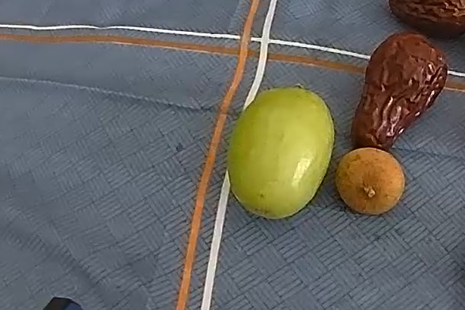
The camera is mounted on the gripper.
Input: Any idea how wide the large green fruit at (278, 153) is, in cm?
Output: 3.6 centimetres.
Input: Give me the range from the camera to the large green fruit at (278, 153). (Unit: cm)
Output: 15.9 centimetres.
